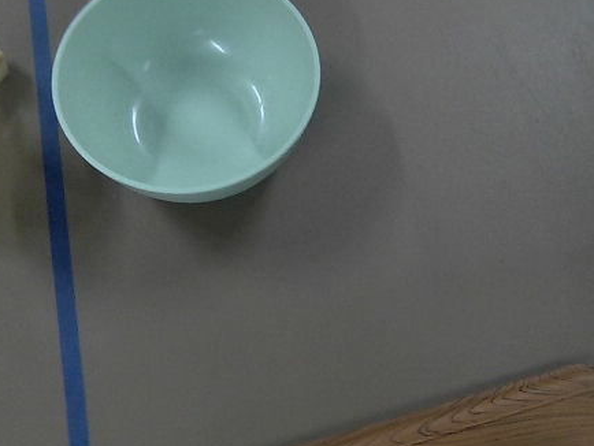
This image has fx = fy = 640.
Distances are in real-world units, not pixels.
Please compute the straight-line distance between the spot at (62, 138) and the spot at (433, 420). 26.3 cm.
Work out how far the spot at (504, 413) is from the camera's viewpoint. 31.2 cm.
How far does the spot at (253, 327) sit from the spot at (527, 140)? 19.7 cm.
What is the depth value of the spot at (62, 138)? 38.1 cm.
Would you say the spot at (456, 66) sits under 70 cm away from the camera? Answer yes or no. Yes.
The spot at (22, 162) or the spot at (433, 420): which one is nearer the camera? The spot at (433, 420).
